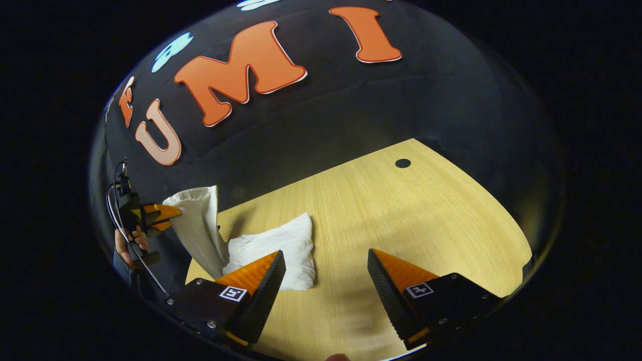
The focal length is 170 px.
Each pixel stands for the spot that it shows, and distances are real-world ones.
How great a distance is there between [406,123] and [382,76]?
0.23 metres

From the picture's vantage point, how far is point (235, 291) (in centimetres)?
6.4

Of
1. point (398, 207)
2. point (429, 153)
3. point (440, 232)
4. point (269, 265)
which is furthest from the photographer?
point (429, 153)

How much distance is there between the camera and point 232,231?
1.725 ft

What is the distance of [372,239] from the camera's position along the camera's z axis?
1.086 ft

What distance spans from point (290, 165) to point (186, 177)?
488mm

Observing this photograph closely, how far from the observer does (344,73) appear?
36.5cm

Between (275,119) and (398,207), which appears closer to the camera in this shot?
(398,207)

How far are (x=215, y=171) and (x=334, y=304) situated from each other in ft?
2.08

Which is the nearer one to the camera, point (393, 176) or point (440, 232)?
point (440, 232)

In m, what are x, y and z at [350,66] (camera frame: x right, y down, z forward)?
(0.083, -0.396, 0.347)

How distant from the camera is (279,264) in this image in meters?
0.12

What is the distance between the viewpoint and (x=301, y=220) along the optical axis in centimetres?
43.3

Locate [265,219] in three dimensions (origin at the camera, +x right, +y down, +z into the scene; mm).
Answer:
(-197, 139, 517)

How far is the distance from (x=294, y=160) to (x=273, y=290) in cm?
51.8

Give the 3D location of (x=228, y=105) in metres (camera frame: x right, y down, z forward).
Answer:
(-0.284, -0.275, 0.373)

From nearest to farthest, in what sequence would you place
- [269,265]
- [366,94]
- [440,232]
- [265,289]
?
[265,289], [269,265], [440,232], [366,94]

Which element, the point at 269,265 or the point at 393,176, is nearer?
the point at 269,265

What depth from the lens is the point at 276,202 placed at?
0.58m

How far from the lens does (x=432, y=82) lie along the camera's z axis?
15.07 inches

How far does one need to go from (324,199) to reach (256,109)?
386 mm

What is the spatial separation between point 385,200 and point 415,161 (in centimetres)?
21.6

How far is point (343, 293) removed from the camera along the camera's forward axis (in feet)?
0.81
